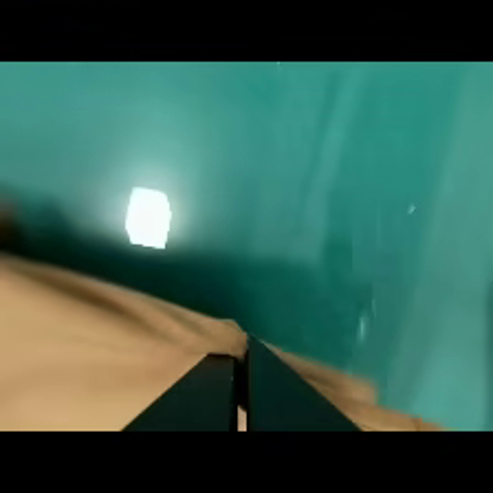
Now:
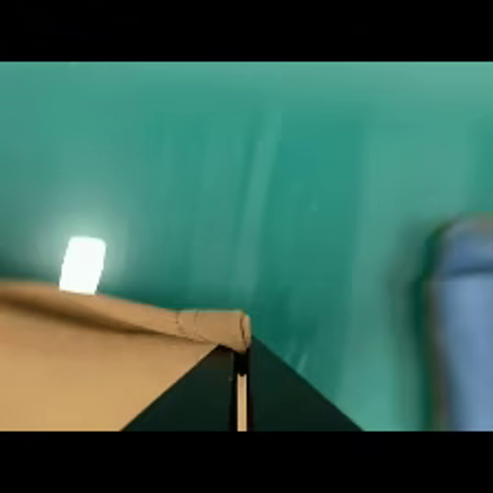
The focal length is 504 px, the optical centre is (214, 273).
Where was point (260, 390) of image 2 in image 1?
on the gripper
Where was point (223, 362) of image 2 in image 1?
on the gripper
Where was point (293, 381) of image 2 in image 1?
on the gripper
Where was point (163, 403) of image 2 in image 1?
on the gripper
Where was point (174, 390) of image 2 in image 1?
on the gripper
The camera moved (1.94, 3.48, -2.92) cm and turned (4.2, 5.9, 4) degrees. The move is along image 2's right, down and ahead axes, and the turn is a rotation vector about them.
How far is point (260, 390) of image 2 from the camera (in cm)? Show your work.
Same point in image 1: it moves with the camera, so can't triangulate
Depth by eye ≈ 12.4 cm
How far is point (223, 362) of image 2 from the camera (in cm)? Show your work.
Same point in image 1: it moves with the camera, so can't triangulate
Depth by eye ≈ 14.2 cm
